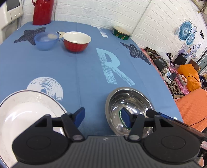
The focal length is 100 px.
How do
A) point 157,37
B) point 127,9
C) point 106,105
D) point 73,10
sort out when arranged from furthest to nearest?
point 157,37 > point 127,9 > point 73,10 > point 106,105

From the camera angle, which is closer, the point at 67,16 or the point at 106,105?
the point at 106,105

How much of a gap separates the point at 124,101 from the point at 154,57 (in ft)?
2.882

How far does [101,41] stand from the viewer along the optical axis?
0.489 meters

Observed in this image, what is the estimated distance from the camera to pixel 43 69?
242 mm

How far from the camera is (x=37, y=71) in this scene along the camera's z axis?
0.228m

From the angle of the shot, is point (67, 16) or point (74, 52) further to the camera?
point (67, 16)

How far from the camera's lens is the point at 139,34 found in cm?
80.2

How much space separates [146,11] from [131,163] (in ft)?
3.120

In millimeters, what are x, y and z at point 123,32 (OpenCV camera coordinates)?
(123, -396, 627)

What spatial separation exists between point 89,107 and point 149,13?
2.979 feet

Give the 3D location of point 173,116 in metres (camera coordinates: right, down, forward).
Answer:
(0.296, 0.135, 0.333)

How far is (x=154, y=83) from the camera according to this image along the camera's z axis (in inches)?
16.64

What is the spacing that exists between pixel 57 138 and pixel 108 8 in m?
0.806

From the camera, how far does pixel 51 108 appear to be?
0.163 metres

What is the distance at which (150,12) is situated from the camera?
60.8 cm

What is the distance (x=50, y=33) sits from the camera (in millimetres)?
308

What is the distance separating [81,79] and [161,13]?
0.965 meters

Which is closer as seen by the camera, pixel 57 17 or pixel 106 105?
pixel 106 105

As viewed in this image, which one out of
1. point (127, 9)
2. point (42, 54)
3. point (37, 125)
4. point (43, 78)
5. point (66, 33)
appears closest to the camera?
point (37, 125)

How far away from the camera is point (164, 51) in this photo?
41.20 inches

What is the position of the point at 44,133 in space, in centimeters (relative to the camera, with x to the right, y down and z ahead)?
(-4.6, 3.6, 5.4)

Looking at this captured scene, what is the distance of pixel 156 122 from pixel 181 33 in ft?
4.443
